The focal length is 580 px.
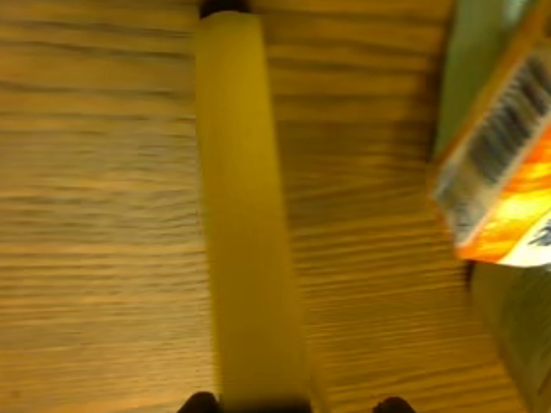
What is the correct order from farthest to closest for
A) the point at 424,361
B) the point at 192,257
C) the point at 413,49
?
the point at 424,361 → the point at 192,257 → the point at 413,49

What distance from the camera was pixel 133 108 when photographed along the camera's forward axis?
0.145 metres

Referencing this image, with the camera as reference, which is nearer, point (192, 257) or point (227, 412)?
point (227, 412)

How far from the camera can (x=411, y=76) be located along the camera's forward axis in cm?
15.0

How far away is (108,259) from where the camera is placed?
0.565 ft

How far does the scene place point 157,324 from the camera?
19.1cm

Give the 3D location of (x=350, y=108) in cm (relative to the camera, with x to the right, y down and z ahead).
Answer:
(2.0, -2.6, 15.3)

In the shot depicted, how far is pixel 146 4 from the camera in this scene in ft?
0.428

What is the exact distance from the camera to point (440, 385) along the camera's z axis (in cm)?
23.5

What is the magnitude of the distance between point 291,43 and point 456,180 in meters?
0.051

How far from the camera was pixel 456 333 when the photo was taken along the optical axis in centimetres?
21.6

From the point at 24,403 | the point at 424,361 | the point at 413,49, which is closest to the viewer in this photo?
the point at 413,49

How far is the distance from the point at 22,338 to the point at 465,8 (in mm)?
160

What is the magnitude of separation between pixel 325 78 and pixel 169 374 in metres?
0.120

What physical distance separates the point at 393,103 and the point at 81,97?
0.079m

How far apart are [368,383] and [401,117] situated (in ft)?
0.383

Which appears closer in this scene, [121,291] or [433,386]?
[121,291]

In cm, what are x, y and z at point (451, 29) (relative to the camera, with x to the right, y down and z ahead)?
(4.4, -4.4, 14.3)

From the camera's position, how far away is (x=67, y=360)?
0.194 metres

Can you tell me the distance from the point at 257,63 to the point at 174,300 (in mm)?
92

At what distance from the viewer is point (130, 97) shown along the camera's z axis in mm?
143

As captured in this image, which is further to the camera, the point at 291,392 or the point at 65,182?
the point at 65,182

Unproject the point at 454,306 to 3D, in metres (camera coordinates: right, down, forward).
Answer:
(0.065, 0.036, 0.207)
